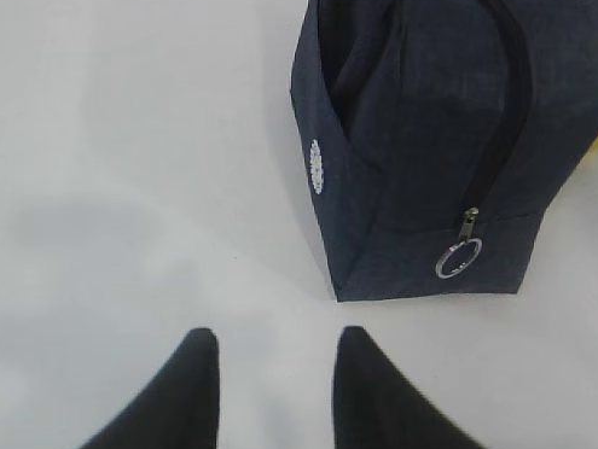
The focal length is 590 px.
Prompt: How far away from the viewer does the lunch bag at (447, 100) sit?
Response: 26.9 centimetres

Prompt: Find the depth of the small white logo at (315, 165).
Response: 38.2 centimetres

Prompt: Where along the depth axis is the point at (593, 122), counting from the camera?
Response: 28.6 centimetres

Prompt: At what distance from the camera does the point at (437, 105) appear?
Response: 27.0 centimetres

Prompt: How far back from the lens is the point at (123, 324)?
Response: 36.2 centimetres

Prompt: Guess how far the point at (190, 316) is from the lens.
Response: 36.7 centimetres

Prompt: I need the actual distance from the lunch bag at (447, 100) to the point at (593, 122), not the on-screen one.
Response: 7.3 centimetres

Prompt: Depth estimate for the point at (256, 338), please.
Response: 36.0 centimetres

